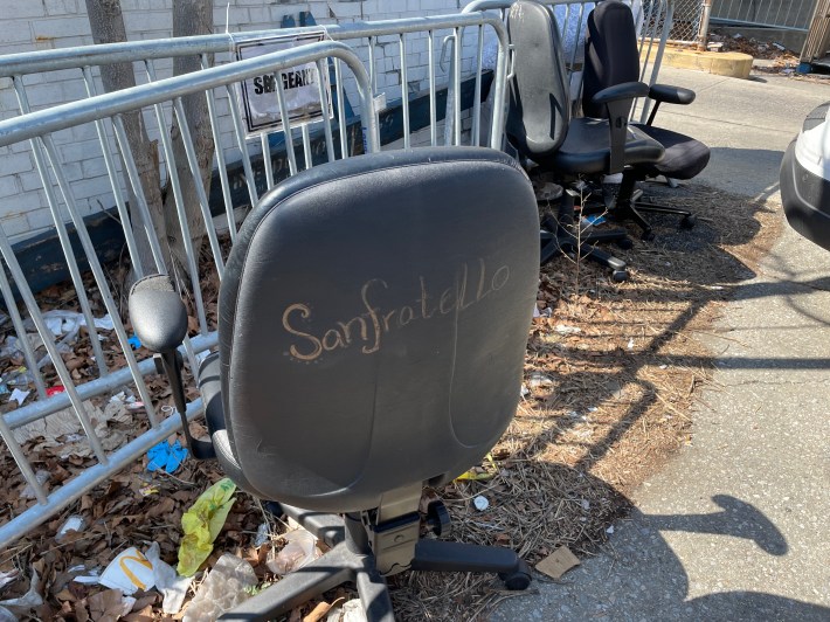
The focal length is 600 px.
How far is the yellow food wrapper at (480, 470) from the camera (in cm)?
230.3
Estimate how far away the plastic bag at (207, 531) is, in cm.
206.4
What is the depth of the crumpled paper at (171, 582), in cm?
192.8
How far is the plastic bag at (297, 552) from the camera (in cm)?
200.7
